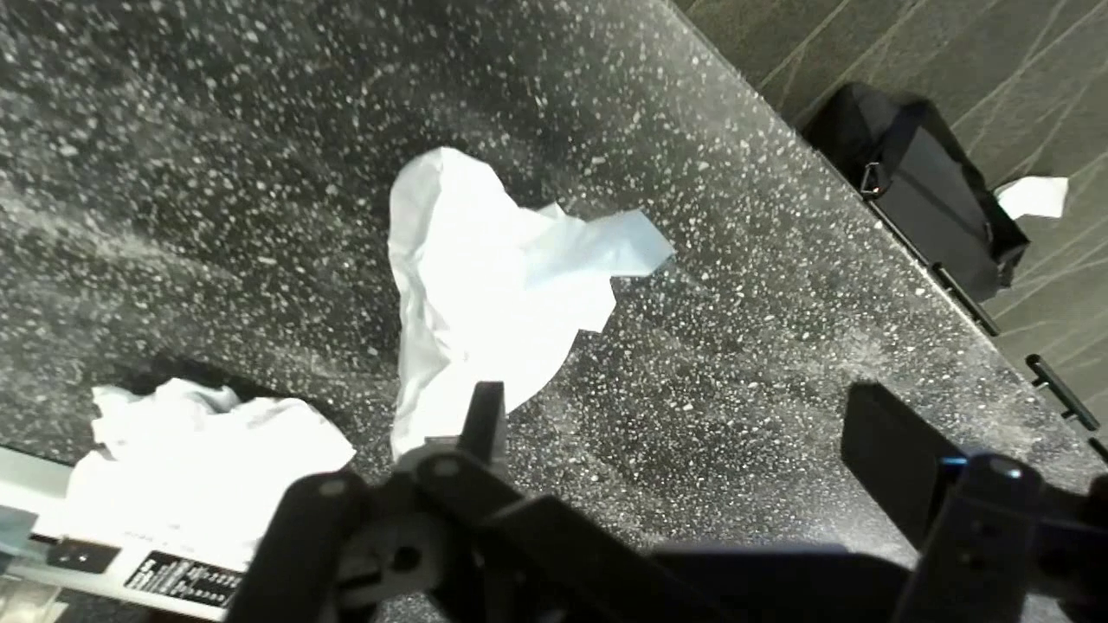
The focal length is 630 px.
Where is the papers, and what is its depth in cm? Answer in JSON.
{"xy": [485, 298], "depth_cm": 23.1}
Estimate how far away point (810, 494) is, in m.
0.431
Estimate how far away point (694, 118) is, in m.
0.247
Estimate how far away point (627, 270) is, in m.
0.211
